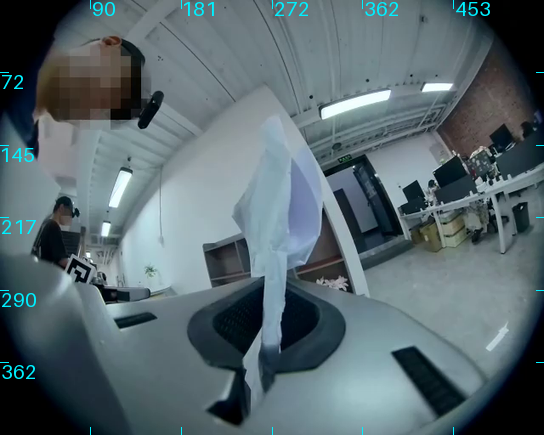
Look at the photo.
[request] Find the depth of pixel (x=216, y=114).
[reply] about 1.3 metres
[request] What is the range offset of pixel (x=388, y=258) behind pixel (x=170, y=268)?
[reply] about 1.1 metres
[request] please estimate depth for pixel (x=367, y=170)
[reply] about 3.0 metres
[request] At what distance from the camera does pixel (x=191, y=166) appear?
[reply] about 1.3 metres
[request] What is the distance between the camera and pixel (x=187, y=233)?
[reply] about 1.2 metres
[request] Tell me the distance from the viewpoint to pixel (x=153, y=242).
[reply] about 1.4 metres
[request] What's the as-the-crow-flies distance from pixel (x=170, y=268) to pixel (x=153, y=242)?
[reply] about 0.6 metres
